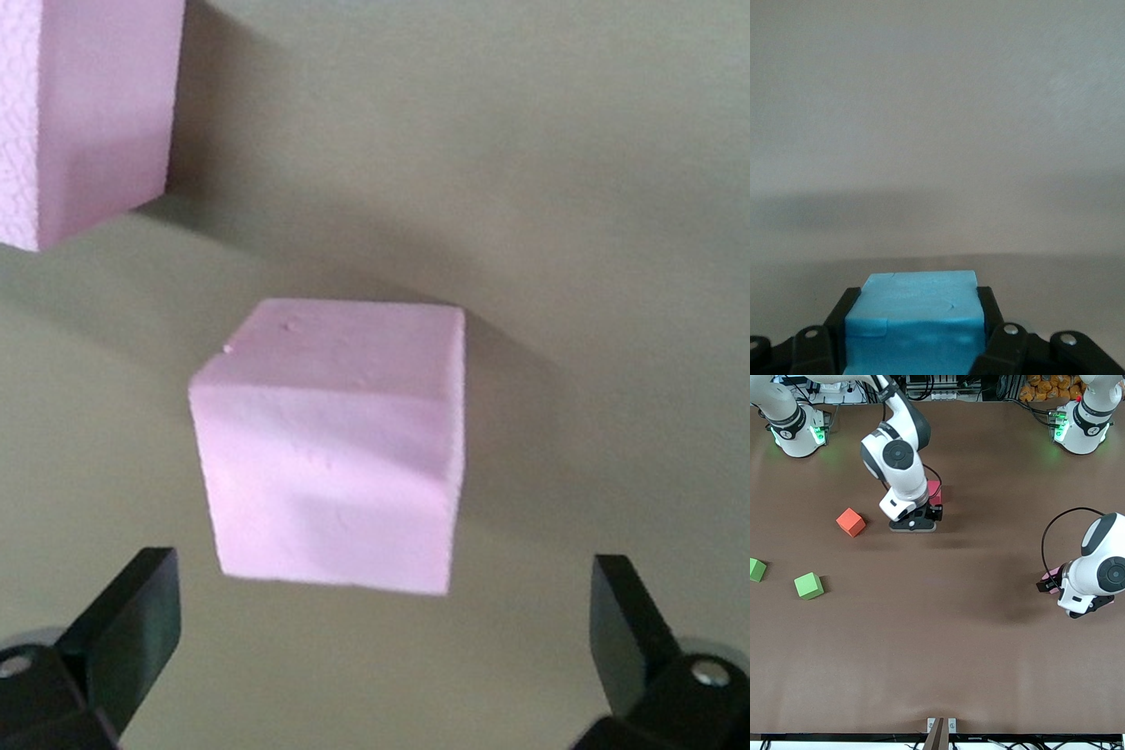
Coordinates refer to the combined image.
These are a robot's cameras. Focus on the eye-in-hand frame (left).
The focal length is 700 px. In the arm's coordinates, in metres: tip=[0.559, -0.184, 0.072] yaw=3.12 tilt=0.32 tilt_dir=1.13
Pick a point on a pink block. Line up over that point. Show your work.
Pink block: pixel (337, 449)
Spot straight below the gripper: (397, 545)
Offset right in the image ≈ -0.014 m
Offset up in the image ≈ 0.028 m
Image right, in the arm's axes = (cos(yaw), sin(yaw)) = (cos(3.12), sin(3.12)) = (-1.000, 0.022)
Image up, in the arm's axes = (-sin(yaw), cos(yaw)) = (-0.022, -1.000)
Move = offset right * image right + offset up * image up = -0.014 * (-1.000, 0.022) + 0.028 * (-0.022, -1.000) = (0.013, -0.028) m
New position = tip + move = (0.559, -0.184) + (0.013, -0.028) = (0.572, -0.212) m
Length of the move = sqrt(0.013^2 + (-0.028)^2) = 0.031 m
Lined up before moving (within 0.02 m)? 0.031 >= 0.02, so no
